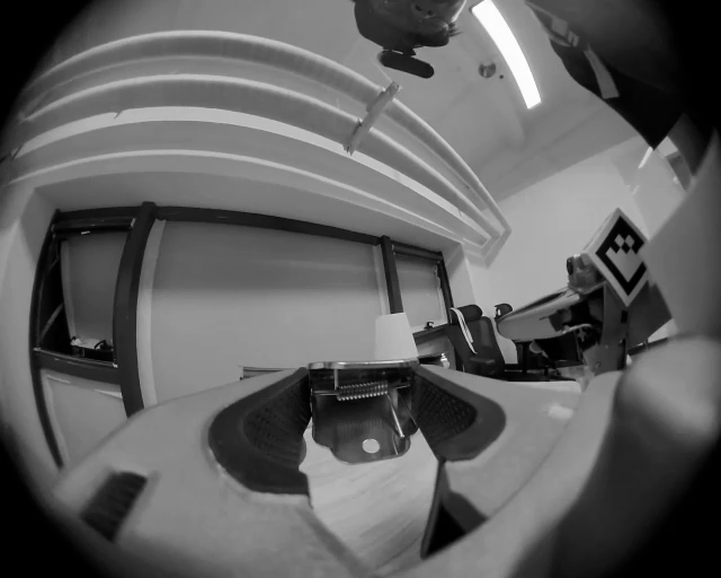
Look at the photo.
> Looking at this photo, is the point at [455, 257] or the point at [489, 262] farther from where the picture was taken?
the point at [489, 262]
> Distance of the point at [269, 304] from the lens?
0.90 meters
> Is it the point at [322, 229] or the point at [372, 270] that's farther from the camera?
the point at [372, 270]
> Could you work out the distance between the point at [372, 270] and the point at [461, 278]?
1.09 meters
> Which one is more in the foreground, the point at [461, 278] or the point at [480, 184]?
the point at [480, 184]
